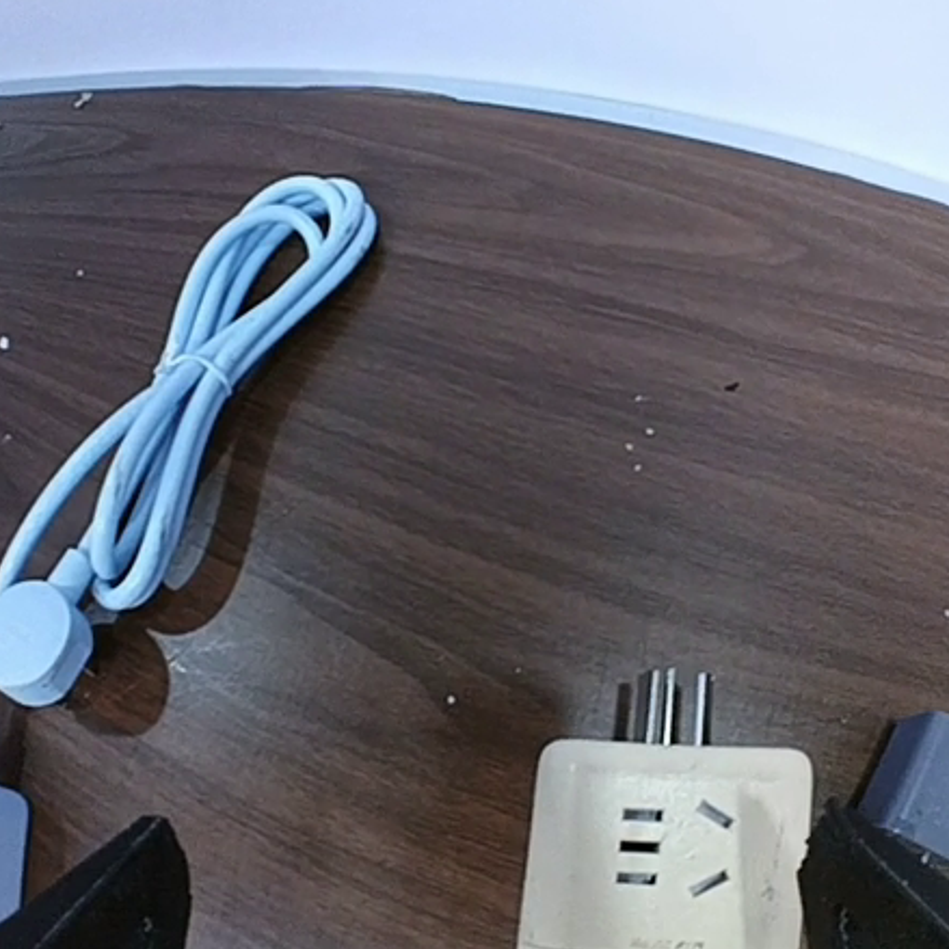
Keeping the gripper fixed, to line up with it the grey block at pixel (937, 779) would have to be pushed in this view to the left.
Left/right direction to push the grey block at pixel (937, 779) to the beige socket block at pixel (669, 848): left.
